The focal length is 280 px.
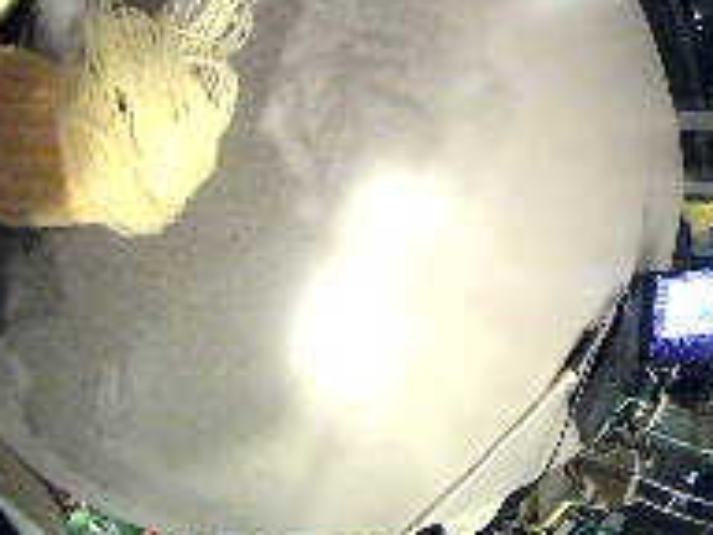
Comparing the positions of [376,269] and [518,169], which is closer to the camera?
[376,269]

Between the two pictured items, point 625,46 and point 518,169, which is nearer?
point 518,169

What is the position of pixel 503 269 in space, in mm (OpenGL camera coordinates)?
(98, -4, -174)

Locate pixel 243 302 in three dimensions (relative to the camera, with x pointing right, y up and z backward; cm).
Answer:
(-4.7, -1.6, -11.6)

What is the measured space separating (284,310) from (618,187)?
0.39 meters

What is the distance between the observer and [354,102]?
109 mm

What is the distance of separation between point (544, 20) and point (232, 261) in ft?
0.92

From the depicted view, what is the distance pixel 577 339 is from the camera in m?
0.26

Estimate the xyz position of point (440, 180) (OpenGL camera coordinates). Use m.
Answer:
(0.043, 0.045, -0.136)

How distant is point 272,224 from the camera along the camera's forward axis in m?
0.11

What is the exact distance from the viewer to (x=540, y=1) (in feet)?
0.42

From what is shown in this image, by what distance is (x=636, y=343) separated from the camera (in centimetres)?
39.4

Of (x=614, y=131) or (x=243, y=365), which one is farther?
(x=614, y=131)

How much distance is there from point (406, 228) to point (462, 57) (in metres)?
0.10

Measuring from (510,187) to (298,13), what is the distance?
158 millimetres

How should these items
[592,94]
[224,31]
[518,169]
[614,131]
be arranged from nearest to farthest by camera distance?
1. [224,31]
2. [518,169]
3. [592,94]
4. [614,131]

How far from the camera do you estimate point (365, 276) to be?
0.440 feet

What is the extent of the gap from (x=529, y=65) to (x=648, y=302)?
50.4cm

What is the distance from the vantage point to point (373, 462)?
0.561 feet

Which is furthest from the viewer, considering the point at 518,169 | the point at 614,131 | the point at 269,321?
the point at 614,131

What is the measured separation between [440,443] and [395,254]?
0.16 metres

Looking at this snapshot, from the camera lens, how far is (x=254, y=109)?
0.316ft

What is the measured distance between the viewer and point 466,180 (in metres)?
0.14
